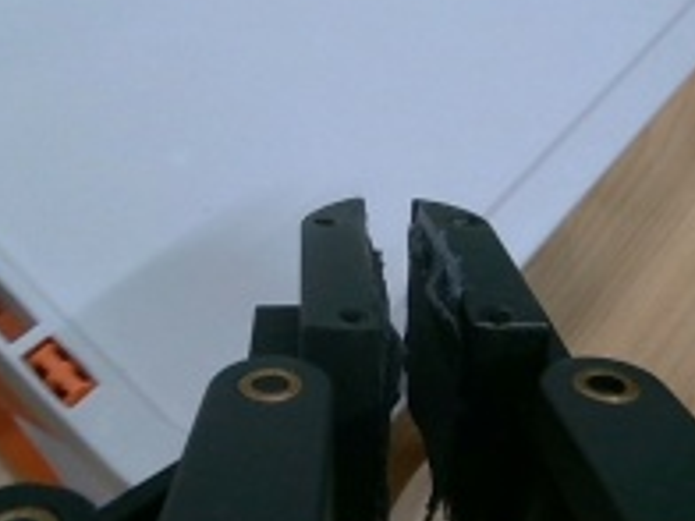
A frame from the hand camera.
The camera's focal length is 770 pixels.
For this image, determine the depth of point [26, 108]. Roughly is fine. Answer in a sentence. From where the picture was taken, point [26, 108] is about 119 mm away.
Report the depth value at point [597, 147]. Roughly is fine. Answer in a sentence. Point [597, 147] sits 141 mm from the camera.
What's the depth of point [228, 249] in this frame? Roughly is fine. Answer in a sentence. Along the camera's viewing axis, point [228, 249] is 116 mm out.
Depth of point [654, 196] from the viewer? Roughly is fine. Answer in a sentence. The distance between the lens and point [654, 196] is 373 mm.
